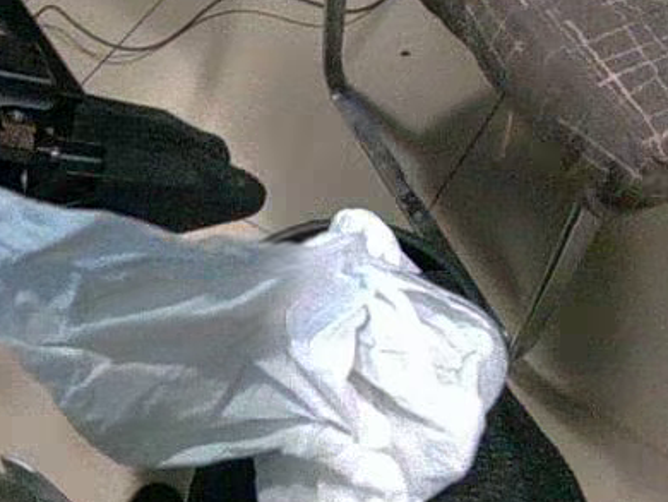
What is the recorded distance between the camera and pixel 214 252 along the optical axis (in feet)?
0.236

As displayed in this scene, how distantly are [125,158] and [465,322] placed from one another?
0.143 m

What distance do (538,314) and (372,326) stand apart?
588 mm

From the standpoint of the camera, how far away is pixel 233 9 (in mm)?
1023

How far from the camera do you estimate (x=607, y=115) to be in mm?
417

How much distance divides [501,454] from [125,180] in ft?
0.487

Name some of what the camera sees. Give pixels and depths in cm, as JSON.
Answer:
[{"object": "crumpled white plastic bag", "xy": [262, 338], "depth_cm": 6.7}]

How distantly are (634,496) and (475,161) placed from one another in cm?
41.8

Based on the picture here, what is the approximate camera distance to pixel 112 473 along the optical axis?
0.765 m

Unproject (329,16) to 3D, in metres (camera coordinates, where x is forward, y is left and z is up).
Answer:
(0.807, 0.005, 0.275)

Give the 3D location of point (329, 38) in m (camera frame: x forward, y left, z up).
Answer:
(0.846, 0.005, 0.261)

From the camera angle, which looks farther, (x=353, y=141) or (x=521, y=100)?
(x=353, y=141)

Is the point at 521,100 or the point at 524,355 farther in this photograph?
the point at 524,355

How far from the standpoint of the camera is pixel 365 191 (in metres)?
0.876

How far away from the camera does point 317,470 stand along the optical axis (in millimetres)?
64

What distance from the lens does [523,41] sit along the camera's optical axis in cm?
45.1

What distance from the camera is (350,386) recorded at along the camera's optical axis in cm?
6.6

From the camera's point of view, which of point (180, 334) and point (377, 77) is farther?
point (377, 77)
